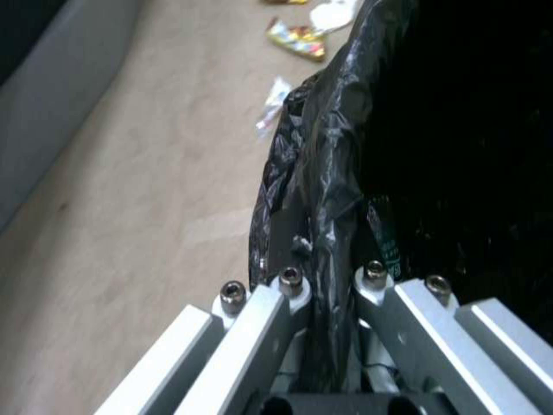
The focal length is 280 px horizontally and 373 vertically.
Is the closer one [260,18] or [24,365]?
[24,365]

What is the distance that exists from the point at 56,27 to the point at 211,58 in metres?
0.410

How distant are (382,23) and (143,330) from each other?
503mm

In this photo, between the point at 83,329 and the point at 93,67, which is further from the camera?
the point at 93,67

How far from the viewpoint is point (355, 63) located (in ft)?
0.397

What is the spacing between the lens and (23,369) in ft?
1.646

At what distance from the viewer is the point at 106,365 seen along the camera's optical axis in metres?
0.468

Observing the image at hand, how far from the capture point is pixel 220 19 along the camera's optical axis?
3.093 feet

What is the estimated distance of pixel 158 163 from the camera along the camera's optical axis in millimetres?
677

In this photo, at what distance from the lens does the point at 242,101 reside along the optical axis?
0.713 metres

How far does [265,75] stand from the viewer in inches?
29.26

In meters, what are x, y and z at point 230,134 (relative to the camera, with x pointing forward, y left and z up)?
(0.665, 0.108, 0.134)

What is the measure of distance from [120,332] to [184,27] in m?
0.804

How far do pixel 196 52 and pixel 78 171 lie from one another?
42.6cm

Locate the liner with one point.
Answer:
(328, 191)

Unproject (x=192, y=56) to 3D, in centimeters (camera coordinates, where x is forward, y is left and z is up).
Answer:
(87.2, 26.0, 36.0)

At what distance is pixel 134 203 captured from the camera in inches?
24.92

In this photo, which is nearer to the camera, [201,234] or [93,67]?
[201,234]
